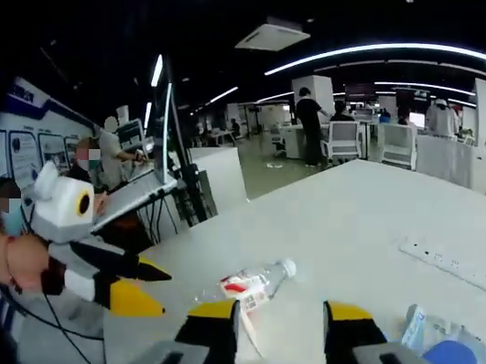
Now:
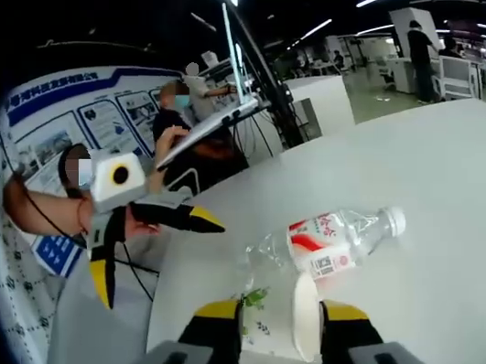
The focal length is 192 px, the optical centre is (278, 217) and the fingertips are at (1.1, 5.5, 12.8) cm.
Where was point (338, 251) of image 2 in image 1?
[257, 290]
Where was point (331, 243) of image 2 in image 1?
[251, 286]
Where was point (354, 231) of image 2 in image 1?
[263, 277]
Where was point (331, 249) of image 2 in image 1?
[252, 289]
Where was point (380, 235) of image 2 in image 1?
[281, 277]
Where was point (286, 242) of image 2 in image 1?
[221, 289]
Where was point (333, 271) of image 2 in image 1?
[256, 305]
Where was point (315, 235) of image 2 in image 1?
[240, 282]
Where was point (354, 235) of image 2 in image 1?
[264, 279]
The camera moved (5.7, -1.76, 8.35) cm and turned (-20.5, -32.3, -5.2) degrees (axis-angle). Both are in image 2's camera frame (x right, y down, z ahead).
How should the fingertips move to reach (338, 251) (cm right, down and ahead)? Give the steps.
Match in image 1: (257, 290)
Lens distortion: too large to triangulate
Depth by eye ≈ 15.7 cm
Right of the camera ≈ 5.1 cm
Down from the camera ≈ 2.9 cm
From the fingertips = (right, down, depth) - fingertips = (5.1, 2.9, 15.7) - (1.1, 5.5, 12.8) = (4.0, -2.6, 2.9) cm
Would closing now pinch that exact spot? no
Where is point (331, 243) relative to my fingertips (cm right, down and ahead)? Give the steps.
Match in image 1: (251, 286)
Lens distortion: too large to triangulate
Depth by eye ≈ 15.7 cm
Right of the camera ≈ 4.5 cm
Down from the camera ≈ 2.2 cm
From the fingertips = (right, down, depth) - fingertips = (4.5, 2.2, 15.7) - (1.1, 5.5, 12.8) = (3.4, -3.3, 2.9) cm
Would closing now pinch that exact spot? no
